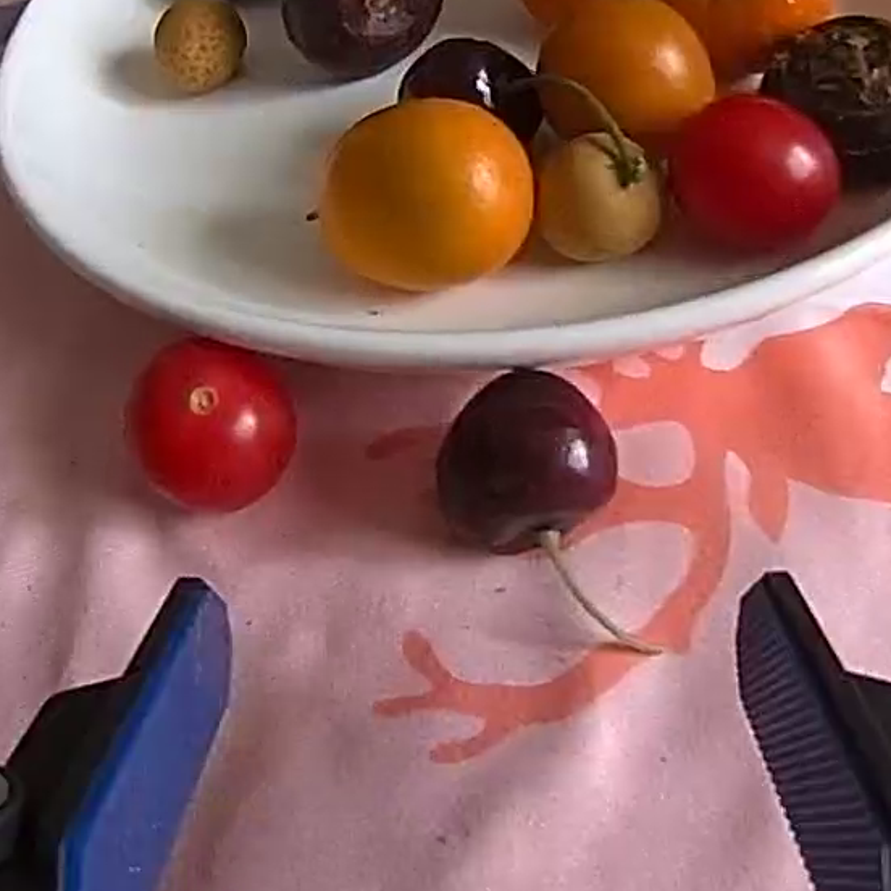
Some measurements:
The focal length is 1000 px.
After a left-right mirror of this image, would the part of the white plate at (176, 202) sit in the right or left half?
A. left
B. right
B.
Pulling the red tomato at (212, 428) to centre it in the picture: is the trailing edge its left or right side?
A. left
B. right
A.
